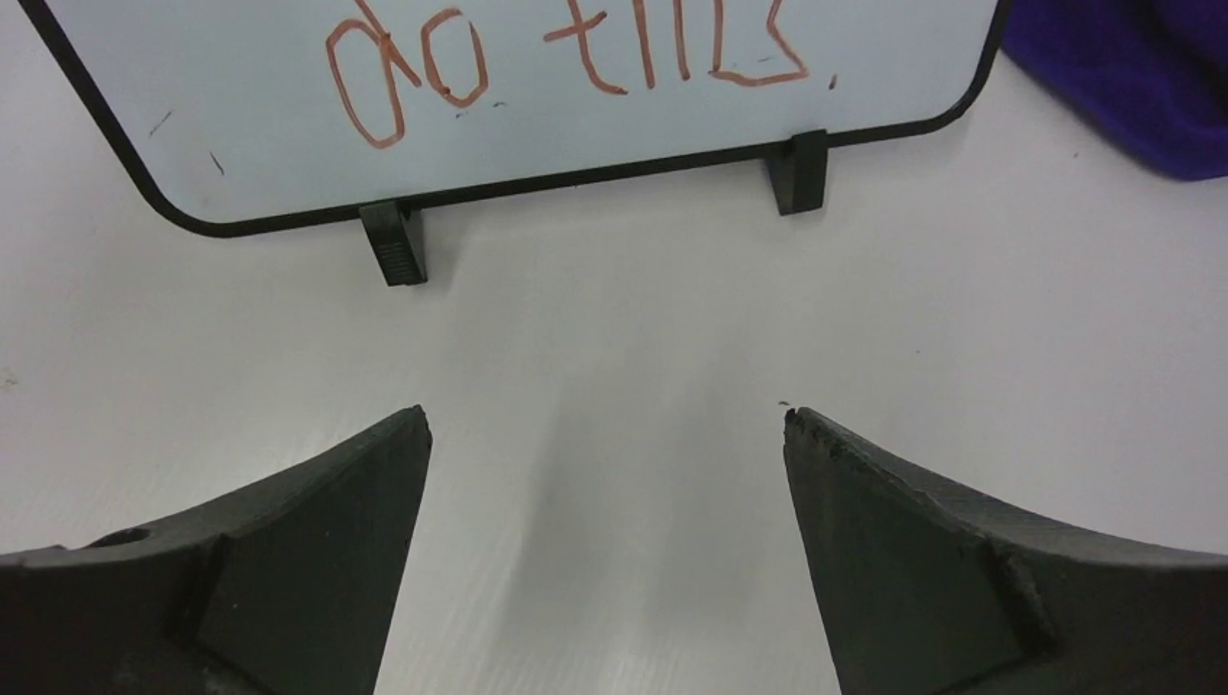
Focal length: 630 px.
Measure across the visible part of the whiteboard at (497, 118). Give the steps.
Physical size ≈ 28.8 cm
Endpoints: (96, 118), (947, 118)
Size in the image = 947 - 96 = 851 px
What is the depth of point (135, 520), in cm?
20.9
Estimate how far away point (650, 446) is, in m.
0.230
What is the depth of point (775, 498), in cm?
22.9
